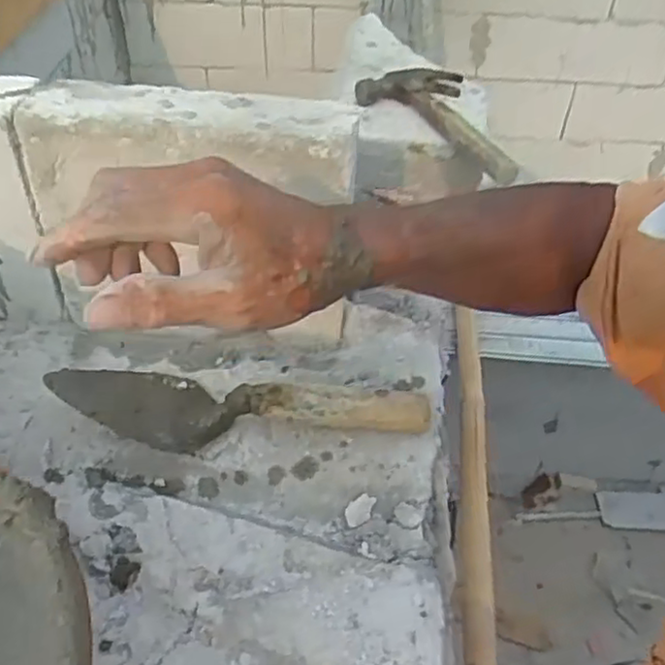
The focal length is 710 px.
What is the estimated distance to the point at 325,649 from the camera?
42.8 centimetres

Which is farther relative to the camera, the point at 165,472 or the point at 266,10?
the point at 266,10

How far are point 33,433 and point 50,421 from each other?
0.050 feet

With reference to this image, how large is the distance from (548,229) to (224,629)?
0.311 metres

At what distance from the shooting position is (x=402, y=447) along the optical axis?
540 mm

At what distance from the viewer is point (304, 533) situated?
0.498m

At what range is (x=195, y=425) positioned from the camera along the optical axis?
52.2 cm

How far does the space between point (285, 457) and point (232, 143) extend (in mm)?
230

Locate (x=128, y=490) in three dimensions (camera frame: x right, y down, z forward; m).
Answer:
(-0.145, 0.113, 0.504)

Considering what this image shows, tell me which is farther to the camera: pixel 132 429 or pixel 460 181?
pixel 460 181

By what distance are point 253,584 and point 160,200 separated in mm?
275

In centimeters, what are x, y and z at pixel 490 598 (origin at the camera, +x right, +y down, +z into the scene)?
(35.3, 59.6, 158.4)

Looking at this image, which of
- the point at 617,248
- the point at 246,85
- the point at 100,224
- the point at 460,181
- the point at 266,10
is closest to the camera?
the point at 100,224

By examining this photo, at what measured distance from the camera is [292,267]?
0.312m

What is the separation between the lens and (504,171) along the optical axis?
78.8cm

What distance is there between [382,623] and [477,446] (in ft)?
4.365

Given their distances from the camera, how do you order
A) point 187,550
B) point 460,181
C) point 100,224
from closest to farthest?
point 100,224
point 187,550
point 460,181

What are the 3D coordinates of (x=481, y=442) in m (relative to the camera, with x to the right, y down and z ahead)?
(0.366, 0.271, 1.739)

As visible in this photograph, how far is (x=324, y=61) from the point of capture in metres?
2.654

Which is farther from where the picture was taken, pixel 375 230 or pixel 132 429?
pixel 132 429

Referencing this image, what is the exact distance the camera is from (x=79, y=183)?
0.512 meters

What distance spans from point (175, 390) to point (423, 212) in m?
0.274

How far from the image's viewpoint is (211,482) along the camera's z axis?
51.9 centimetres
